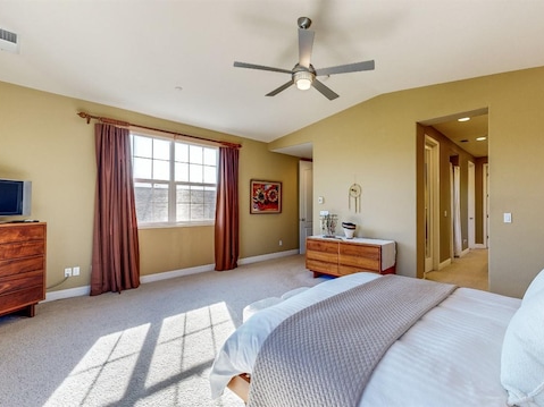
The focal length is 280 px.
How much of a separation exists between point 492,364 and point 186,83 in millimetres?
3847

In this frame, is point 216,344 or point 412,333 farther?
point 216,344

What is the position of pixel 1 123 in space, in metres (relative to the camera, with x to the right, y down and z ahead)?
(-3.04, -0.92, 3.52)

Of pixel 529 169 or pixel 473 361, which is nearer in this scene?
pixel 473 361

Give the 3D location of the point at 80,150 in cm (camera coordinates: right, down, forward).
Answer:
(-252, -72, 401)

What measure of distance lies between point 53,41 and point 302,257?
513 centimetres

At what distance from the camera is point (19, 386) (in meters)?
2.06

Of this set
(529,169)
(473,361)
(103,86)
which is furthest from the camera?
(103,86)

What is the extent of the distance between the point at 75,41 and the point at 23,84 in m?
1.33

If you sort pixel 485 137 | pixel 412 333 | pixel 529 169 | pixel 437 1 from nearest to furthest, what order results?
pixel 412 333, pixel 437 1, pixel 529 169, pixel 485 137

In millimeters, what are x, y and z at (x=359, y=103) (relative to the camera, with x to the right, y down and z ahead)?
(1454, -1632, 4380)

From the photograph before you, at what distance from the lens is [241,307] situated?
130 inches

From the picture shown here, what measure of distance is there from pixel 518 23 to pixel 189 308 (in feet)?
14.1

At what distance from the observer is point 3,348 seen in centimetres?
258

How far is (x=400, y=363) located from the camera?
1.02m

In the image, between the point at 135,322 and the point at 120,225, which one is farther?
the point at 120,225

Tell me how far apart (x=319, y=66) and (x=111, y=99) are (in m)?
2.84

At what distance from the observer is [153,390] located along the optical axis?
1.92 meters

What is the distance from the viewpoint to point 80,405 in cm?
183

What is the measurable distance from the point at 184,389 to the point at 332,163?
12.7 ft

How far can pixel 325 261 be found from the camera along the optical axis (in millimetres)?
4301

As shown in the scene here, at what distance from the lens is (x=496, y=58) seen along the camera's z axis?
2.69 meters

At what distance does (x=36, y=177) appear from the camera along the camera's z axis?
3.73m
